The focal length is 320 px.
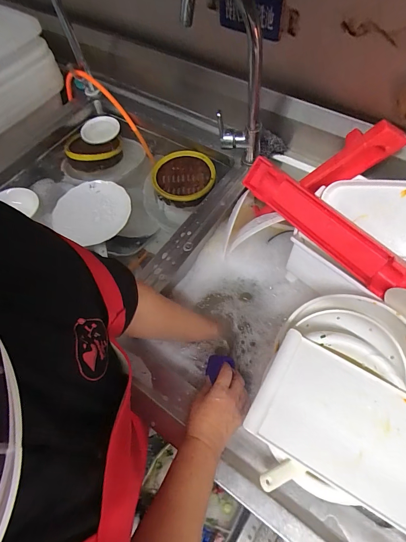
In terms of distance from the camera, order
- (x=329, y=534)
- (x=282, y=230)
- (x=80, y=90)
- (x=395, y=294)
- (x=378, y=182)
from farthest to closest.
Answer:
(x=80, y=90) > (x=282, y=230) > (x=378, y=182) > (x=395, y=294) > (x=329, y=534)

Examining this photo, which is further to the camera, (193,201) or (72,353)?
(193,201)

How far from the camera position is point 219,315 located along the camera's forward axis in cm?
66.7

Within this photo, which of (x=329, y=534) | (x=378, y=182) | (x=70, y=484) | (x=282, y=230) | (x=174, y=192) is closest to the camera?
(x=70, y=484)

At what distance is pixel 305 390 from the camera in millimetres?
504

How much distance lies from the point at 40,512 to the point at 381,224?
63.6 centimetres

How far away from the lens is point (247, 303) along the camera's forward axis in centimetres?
67.4

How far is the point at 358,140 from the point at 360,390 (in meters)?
0.429

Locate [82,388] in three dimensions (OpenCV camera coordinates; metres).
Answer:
(-0.112, 0.109, 0.294)

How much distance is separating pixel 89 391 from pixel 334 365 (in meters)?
0.389

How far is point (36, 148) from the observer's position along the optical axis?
92.8 centimetres

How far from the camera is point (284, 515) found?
0.441 metres

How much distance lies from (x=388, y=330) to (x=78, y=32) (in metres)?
1.082

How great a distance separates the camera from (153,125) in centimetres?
90.2

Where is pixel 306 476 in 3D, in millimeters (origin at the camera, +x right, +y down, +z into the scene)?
(147, 291, 449)

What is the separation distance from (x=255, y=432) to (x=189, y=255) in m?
0.352

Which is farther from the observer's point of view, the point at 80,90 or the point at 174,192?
the point at 80,90

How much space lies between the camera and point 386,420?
47.7cm

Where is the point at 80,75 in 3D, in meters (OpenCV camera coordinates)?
(-0.345, -0.551, 0.894)

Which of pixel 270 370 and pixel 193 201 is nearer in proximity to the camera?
pixel 270 370

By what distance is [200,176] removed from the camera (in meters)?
0.847

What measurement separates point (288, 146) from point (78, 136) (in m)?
0.599

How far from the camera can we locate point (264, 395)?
492 millimetres
